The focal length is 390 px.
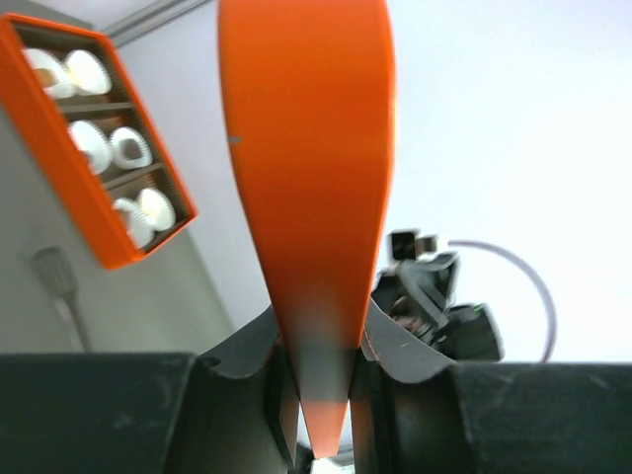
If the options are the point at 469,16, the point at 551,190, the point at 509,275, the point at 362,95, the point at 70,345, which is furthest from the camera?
the point at 509,275

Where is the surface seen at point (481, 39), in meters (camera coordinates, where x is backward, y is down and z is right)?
(-0.644, -0.333, 0.270)

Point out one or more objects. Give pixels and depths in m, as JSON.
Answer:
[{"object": "cups", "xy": [128, 148], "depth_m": 0.618}]

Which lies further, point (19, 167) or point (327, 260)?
point (19, 167)

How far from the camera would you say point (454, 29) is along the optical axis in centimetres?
64.6

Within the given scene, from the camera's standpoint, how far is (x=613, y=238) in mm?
690

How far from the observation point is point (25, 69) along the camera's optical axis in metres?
0.434

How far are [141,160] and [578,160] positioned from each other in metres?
0.746

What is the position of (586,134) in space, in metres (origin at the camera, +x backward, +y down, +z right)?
(-0.655, -0.177, 0.456)

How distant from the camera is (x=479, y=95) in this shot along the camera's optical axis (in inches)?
26.24

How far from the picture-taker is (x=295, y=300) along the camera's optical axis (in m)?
0.074

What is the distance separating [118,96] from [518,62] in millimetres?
668

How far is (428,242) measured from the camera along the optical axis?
485 millimetres

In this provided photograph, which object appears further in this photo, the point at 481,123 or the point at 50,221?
the point at 481,123

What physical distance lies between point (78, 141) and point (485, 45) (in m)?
0.647

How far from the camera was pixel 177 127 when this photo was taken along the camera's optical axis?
0.763 metres

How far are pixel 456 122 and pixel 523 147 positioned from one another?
0.412ft

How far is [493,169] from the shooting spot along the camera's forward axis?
0.694 metres
